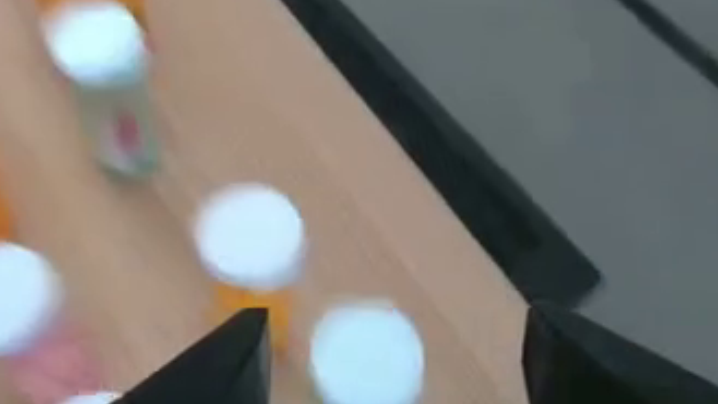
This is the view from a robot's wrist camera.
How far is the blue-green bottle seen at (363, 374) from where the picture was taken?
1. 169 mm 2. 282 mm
1. 169 mm
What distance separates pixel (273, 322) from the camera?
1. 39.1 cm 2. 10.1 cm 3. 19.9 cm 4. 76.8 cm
3. 19.9 cm
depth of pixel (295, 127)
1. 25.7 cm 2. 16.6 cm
1. 25.7 cm
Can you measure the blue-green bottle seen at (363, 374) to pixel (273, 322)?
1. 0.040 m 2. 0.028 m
1. 0.040 m
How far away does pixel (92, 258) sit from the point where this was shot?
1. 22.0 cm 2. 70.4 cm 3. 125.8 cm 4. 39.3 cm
1. 22.0 cm
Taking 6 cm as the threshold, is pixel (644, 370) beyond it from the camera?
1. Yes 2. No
1. Yes
